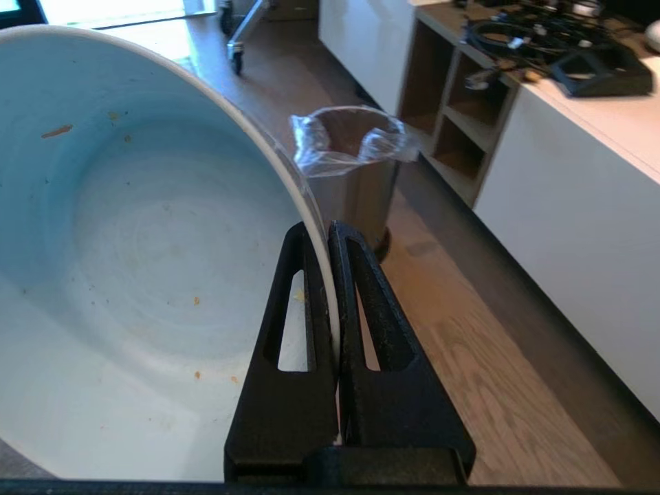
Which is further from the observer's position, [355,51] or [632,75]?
[355,51]

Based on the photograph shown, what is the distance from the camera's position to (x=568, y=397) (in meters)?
0.845

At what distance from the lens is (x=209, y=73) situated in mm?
1655

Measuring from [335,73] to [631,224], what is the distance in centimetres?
125.3

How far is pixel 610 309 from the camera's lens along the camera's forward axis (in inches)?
29.00

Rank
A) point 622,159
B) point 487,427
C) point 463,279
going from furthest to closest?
point 463,279 > point 487,427 > point 622,159

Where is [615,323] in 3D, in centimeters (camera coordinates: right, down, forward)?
(44.2, 11.9, 73.2)

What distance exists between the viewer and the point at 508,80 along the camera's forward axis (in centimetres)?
80.8

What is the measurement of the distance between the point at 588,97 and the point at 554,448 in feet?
1.916

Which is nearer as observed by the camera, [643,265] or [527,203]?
[643,265]

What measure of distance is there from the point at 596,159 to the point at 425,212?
50.6 centimetres

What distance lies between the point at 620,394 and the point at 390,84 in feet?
2.895

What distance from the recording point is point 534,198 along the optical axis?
2.719 feet

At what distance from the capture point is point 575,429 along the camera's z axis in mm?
806

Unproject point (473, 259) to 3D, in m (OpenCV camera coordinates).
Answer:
(0.328, 0.028, 1.064)

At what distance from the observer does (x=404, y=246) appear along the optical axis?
42.77 inches

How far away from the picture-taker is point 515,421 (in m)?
0.809
